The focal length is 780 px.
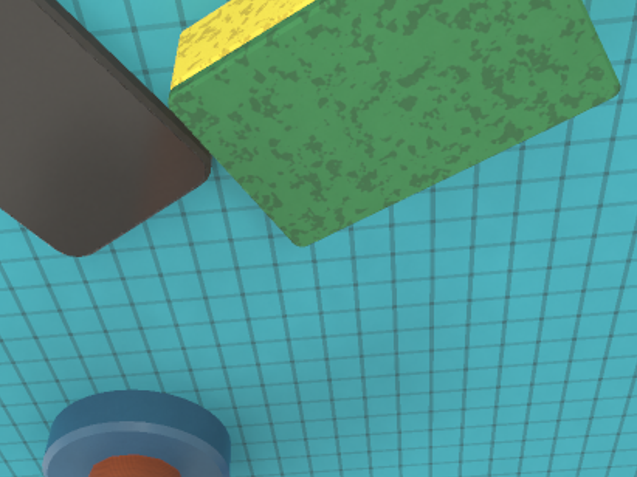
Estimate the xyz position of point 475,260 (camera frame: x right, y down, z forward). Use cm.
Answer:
(6.2, 0.9, 31.3)

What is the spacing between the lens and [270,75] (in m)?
0.205

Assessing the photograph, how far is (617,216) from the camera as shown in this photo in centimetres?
30.0

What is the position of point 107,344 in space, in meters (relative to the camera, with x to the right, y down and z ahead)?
(-0.092, 0.046, 0.339)

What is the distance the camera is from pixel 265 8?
0.211m

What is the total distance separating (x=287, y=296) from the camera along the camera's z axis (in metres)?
0.323

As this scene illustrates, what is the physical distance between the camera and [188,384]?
0.361m

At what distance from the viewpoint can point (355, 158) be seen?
0.226m

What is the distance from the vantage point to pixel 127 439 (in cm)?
35.4

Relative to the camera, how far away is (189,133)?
0.260m

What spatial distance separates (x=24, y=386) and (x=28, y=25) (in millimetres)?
193

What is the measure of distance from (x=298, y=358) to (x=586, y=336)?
0.126 meters
